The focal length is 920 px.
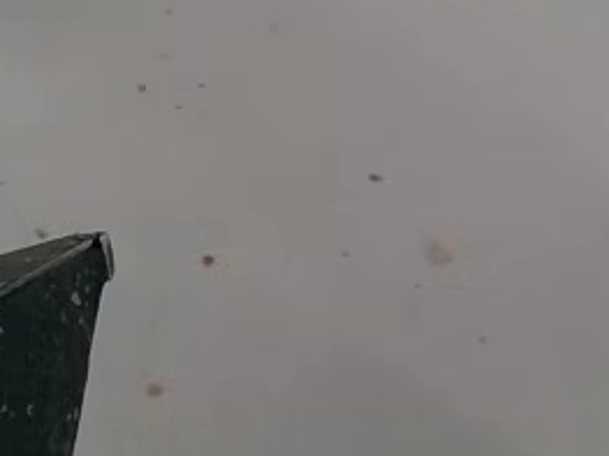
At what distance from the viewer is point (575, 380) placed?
0.142 metres

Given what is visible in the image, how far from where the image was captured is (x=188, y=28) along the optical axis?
0.644 ft

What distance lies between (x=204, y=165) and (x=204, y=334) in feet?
0.125

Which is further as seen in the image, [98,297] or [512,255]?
[512,255]

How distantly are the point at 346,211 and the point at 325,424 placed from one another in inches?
1.74

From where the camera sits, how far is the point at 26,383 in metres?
0.082

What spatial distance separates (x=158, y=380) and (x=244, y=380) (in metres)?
0.013

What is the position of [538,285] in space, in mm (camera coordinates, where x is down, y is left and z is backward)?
(10, -40, -155)

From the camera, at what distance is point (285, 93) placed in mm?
185

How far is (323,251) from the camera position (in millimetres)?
160

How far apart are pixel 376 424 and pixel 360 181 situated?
0.168ft

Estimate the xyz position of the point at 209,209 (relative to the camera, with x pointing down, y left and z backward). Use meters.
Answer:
(-0.003, 0.017, -0.164)

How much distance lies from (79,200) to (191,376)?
4.3 cm

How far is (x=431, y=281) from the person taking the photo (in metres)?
0.156

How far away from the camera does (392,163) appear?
0.572 ft

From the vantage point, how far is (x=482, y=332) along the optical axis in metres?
0.149

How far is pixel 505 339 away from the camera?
148 mm

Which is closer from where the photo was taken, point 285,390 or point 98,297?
point 98,297

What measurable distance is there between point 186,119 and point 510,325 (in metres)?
0.074

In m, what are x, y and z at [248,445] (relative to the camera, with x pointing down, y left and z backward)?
(0.031, 0.008, -0.132)
